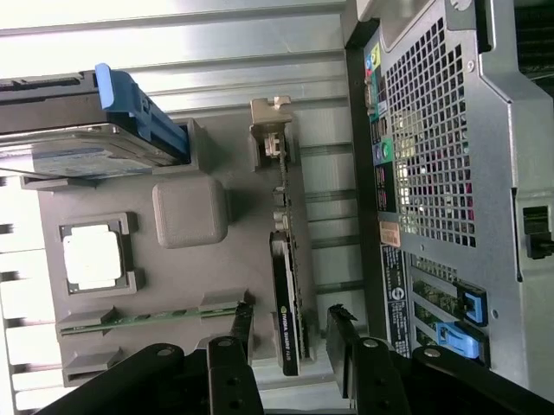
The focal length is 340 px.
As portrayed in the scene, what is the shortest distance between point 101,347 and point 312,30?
0.320 metres

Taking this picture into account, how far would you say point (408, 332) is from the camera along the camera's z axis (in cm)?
28.1

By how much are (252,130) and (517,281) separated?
0.440 feet

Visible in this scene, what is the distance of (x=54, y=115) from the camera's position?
0.429ft

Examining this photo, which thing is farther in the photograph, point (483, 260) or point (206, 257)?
point (206, 257)

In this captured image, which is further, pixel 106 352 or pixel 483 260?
pixel 106 352

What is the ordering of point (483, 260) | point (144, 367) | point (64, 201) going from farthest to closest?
point (64, 201), point (483, 260), point (144, 367)

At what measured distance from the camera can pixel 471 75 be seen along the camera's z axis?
0.473 feet

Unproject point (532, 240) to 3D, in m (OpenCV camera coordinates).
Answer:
(0.096, 0.011, 0.127)

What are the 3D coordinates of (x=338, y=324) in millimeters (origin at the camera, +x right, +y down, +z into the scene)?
(23, 42, 127)

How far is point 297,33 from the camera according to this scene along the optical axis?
0.288 m

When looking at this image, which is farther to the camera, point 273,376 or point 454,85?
point 273,376

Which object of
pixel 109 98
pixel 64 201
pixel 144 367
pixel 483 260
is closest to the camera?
pixel 144 367

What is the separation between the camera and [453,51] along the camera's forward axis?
15.5cm

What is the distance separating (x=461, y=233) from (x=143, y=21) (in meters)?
0.291

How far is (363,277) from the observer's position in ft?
0.936

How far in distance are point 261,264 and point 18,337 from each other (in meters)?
0.218

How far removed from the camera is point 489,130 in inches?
5.36

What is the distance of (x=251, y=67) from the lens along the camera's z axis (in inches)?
11.37

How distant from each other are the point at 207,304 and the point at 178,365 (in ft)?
0.572

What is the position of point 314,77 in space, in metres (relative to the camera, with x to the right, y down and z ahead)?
(0.033, -0.115, 0.291)

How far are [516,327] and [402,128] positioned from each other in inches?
5.20

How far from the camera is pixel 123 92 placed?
0.424ft
